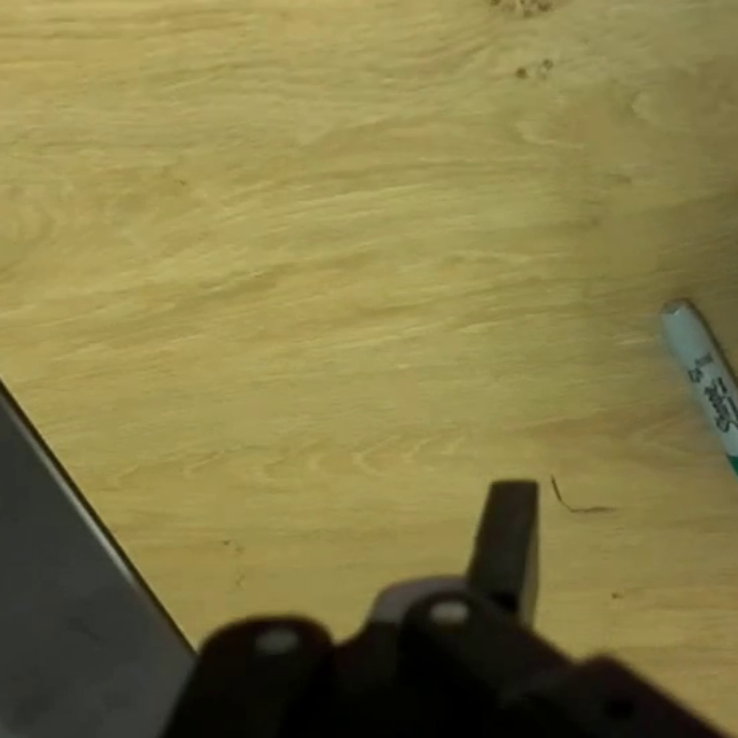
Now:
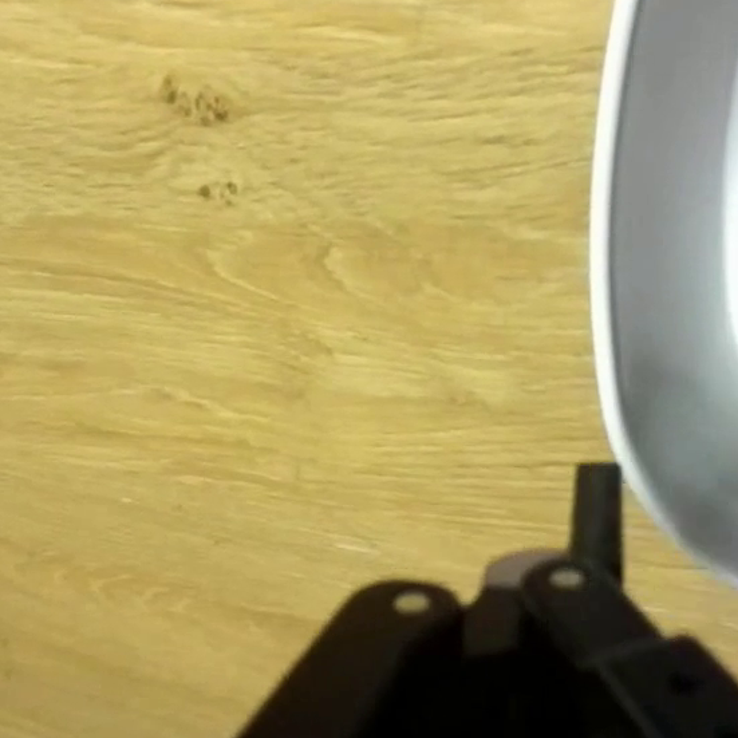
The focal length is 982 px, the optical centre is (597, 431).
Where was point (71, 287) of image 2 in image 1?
[369, 186]
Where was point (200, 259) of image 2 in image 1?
[509, 131]
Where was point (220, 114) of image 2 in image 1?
[543, 5]
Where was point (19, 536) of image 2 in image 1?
[274, 438]
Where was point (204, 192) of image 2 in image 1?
[520, 73]
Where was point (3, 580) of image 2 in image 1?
[248, 488]
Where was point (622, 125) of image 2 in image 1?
out of view
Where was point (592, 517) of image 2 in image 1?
on the gripper
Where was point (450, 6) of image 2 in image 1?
out of view
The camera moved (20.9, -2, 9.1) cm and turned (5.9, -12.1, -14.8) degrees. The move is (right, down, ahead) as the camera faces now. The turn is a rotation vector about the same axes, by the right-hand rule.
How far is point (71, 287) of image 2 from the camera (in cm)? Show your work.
In image 1: (369, 186)
Lens distortion: small
Without the rotation = (369, 186) rotated by (-5.9, 12.1, 14.8) degrees = (635, 272)
Disparity in x = 635 - 71 = 564 px
Pixels from centre = 635 - 597 = 38 px
Depth = (focal length * move right - pixels from centre * move ahead) / disparity = (982 * 20.9 - 38 * 9.1) / 564 = (20523.8 - 345.8) / 564 = 20178 / 564 = 35.8 cm
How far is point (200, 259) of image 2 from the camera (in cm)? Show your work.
In image 1: (509, 131)
Lens distortion: small
Without the rotation = (509, 131) rotated by (-5.9, 12.1, 14.8) degrees = (781, 249)
Disparity in x = 781 - 200 = 581 px
Pixels from centre = 781 - 597 = 184 px
Depth = (focal length * move right - pixels from centre * move ahead) / disparity = (982 * 20.9 - 184 * 9.1) / 581 = (20523.8 - 1674.4) / 581 = 18849.4 / 581 = 32.4 cm
